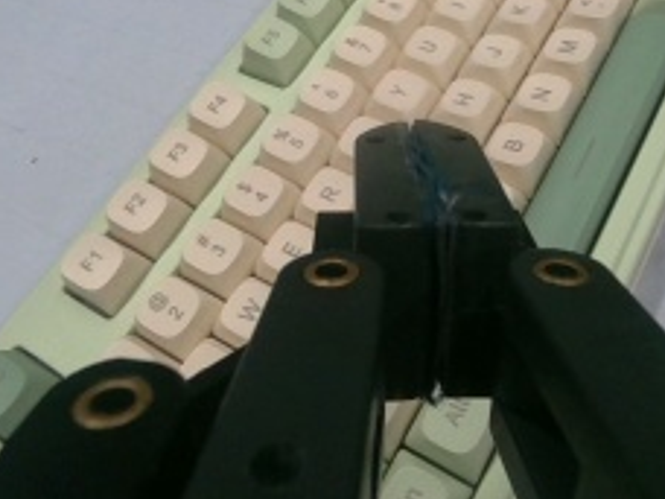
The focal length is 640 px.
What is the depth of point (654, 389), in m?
0.056
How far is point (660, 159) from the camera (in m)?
0.167
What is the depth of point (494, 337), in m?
0.082
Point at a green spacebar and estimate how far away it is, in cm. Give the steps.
Location: (567, 211)
Opposite edges: (579, 115), (636, 144)
Span in pixels = √((636 − 579)² + (144 − 115)²) = 64 px
True span ≈ 1.7 cm
Depth = focal length × true span ÷ span in pixels = 640 × 1.7 ÷ 64 = 17.0 cm
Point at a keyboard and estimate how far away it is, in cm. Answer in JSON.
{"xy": [514, 4], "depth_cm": 19.4}
